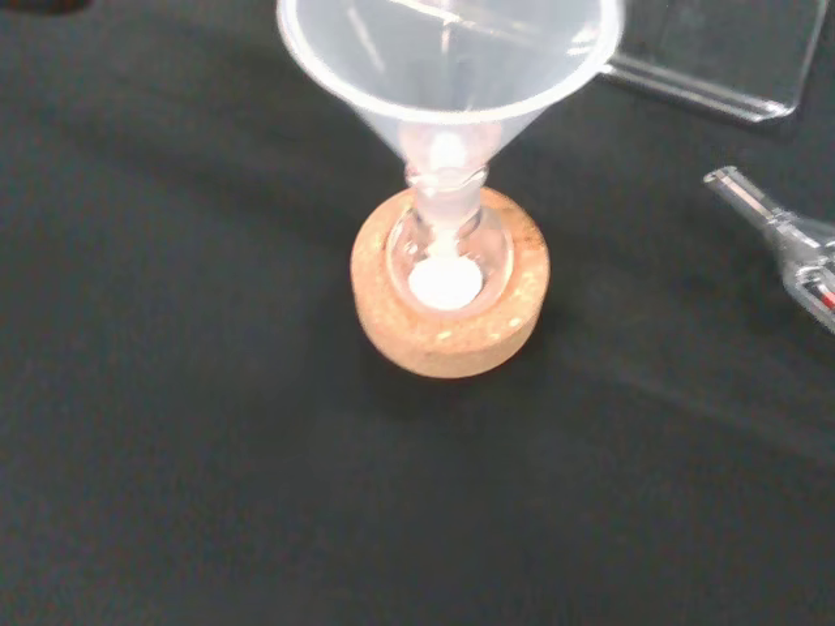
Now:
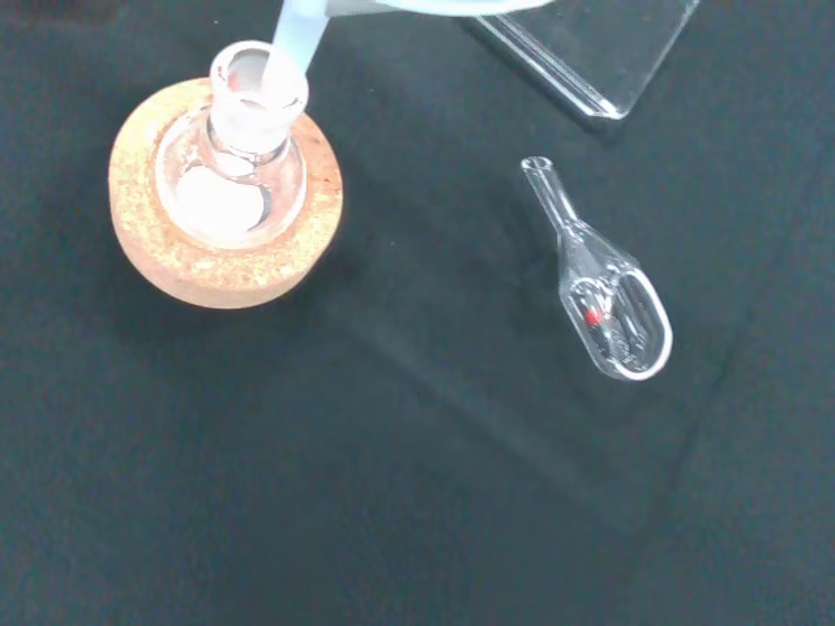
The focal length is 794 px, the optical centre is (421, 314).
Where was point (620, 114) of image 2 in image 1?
[788, 109]
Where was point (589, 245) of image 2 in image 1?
[802, 233]
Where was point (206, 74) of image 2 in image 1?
[405, 186]
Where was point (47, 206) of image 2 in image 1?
[310, 329]
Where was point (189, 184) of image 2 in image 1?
[417, 275]
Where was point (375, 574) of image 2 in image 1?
[684, 597]
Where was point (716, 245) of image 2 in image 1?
out of view
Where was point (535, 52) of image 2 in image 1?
[686, 84]
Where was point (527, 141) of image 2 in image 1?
[705, 159]
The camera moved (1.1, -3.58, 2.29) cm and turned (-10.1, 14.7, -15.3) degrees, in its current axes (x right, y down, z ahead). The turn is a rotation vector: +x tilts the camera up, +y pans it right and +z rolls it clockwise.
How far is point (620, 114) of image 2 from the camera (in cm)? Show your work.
In image 1: (788, 109)
Lens distortion: small
Without the rotation = (788, 109) rotated by (10.1, -14.7, 15.3) degrees = (632, 55)
Disparity in y = 55 − 114 = -59 px
Pixels from centre = 55 − 314 = -259 px
Depth = (focal length × move down − pixels from centre × move ahead) / disparity = (794 × (-3.58) − (-259) × 2.29) / (-59) = (-2842.52 − (-593.11)) / (-59) = -2249.41 / (-59) = 38.1 cm
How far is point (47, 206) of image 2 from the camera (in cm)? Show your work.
In image 1: (310, 329)
Lens distortion: small
Without the rotation = (310, 329) rotated by (10.1, -14.7, 15.3) degrees = (108, 123)
Disparity in y = 123 − 206 = -83 px
Pixels from centre = 123 − 314 = -191 px
Depth = (focal length × move down − pixels from centre × move ahead) / disparity = (794 × (-3.58) − (-191) × 2.29) / (-83) = (-2842.52 − (-437.39)) / (-83) = -2405.13 / (-83) = 29.0 cm
